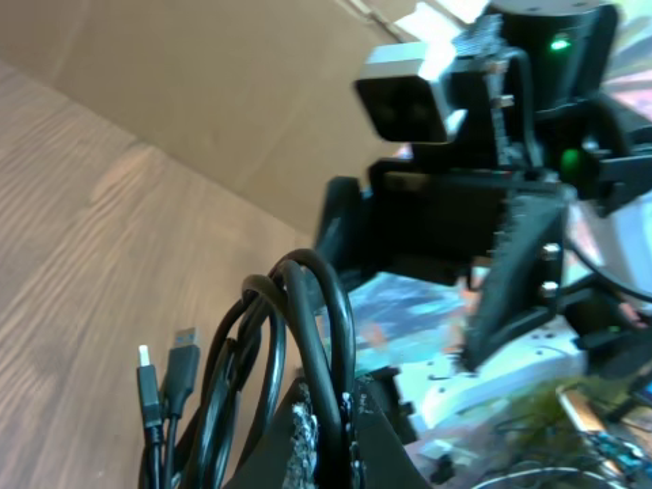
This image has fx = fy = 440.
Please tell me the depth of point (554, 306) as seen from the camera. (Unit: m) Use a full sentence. The depth of point (554, 306) is 0.203 m.
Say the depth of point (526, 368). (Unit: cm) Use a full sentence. In camera coordinates, point (526, 368) has a depth of 44.3 cm.
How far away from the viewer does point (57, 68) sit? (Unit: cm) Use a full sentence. Looking through the camera, point (57, 68) is about 78.1 cm away.
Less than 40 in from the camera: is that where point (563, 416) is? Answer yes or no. No.
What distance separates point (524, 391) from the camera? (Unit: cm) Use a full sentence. The camera is separated from point (524, 391) by 46.0 cm.
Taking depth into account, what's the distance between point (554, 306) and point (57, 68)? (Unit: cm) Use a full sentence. The distance of point (554, 306) from point (57, 68) is about 88.3 cm.
